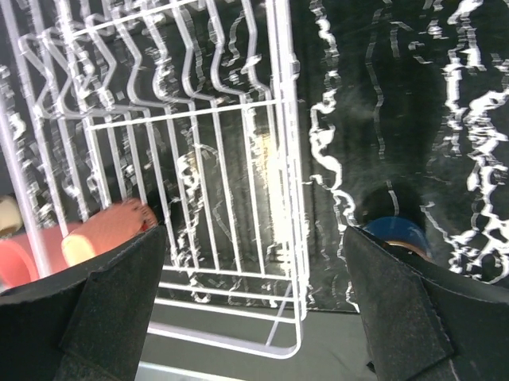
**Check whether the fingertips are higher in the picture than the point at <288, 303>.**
yes

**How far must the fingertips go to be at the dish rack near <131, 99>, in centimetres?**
31.9 centimetres

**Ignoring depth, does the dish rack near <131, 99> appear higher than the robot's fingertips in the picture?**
yes

